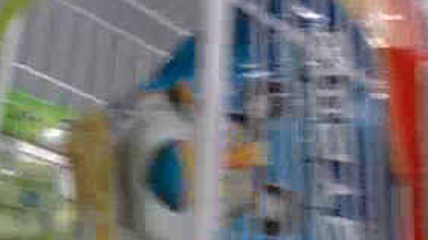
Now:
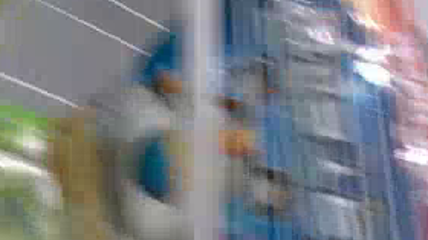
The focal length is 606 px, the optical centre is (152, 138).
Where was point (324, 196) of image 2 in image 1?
[325, 216]
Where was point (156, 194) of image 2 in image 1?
[167, 200]
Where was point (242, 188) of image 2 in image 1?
[248, 201]
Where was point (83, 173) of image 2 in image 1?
[98, 176]
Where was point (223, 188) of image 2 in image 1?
[230, 201]
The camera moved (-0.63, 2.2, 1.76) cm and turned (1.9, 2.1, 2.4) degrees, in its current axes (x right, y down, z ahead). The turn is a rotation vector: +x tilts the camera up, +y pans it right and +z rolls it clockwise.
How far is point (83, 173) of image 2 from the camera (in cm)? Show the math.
In image 1: (98, 176)
Lens distortion: small
Corrected for the turn = (98, 176) rotated by (-1.9, -2.1, -2.4) degrees = (77, 199)
Disparity in y = 199 - 173 = 26 px
Pixels from centre = 199 - 138 = 61 px
Depth = (focal length * move down - pixels from centre * move ahead) / disparity = (606 * 2.2 - 61 * 1.76) / 26 = (1333.2 - 107.36) / 26 = 1225.84 / 26 = 47.1 cm
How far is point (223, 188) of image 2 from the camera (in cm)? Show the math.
In image 1: (230, 201)
Lens distortion: small
Corrected for the turn = (230, 201) rotated by (-1.9, -2.1, -2.4) degrees = (211, 218)
Disparity in y = 218 - 188 = 30 px
Pixels from centre = 218 - 138 = 80 px
Depth = (focal length * move down - pixels from centre * move ahead) / disparity = (606 * 2.2 - 80 * 1.76) / 30 = (1333.2 - 140.8) / 30 = 1192.4 / 30 = 39.7 cm
